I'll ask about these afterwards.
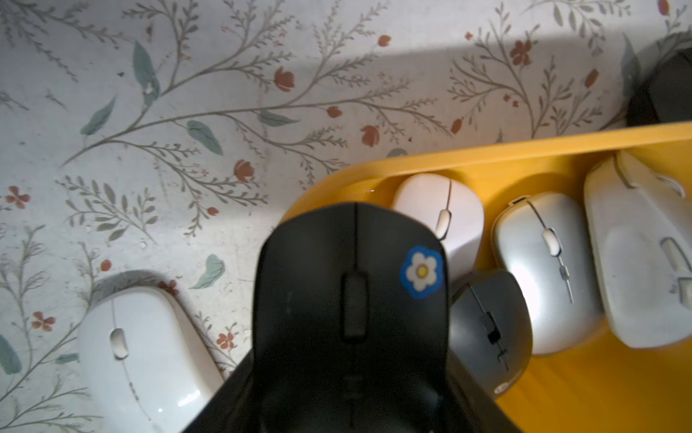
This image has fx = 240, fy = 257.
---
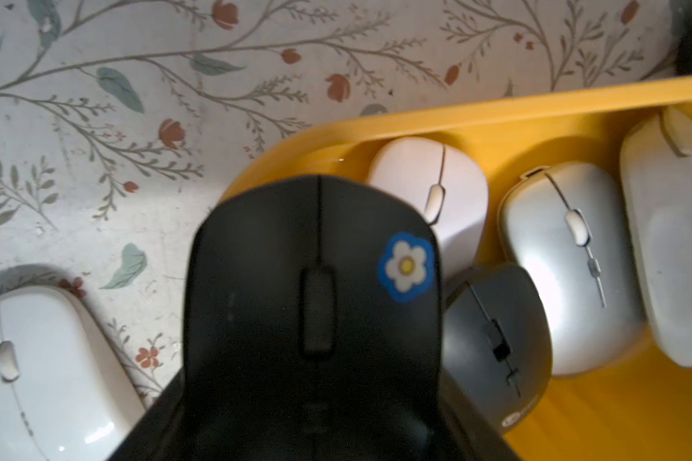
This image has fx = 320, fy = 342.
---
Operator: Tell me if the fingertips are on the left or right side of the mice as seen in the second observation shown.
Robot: right
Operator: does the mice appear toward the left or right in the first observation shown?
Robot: left
